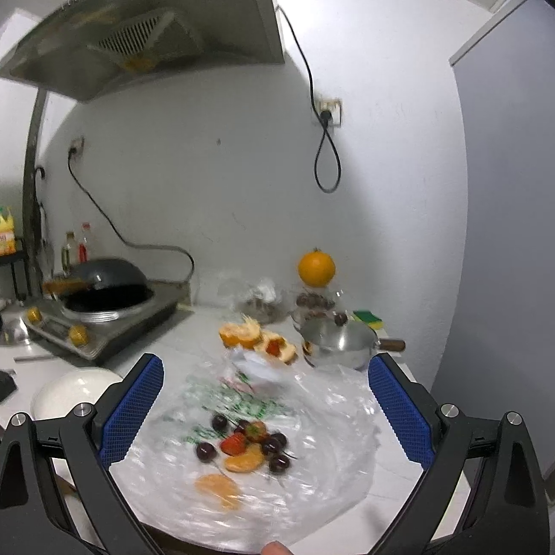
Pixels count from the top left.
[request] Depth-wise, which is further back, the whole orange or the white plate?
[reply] The whole orange.
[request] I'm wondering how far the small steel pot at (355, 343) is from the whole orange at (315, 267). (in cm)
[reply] 21.0 centimetres.
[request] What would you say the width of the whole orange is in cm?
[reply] 9.0 centimetres.
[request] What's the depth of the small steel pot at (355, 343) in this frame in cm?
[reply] 53.1 centimetres.
